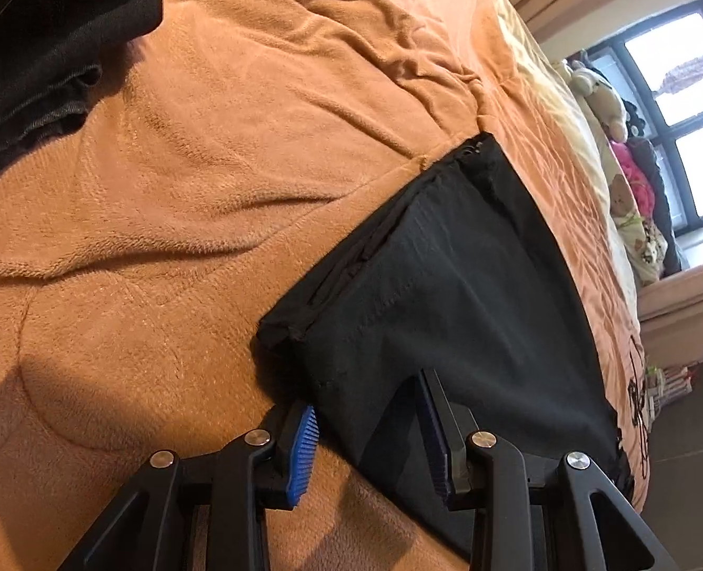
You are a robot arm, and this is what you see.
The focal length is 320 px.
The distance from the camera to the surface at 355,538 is 0.094 meters.
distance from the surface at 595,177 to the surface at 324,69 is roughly 0.762 meters
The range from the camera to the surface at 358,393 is 0.113 meters.
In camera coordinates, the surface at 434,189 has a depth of 0.187 meters.
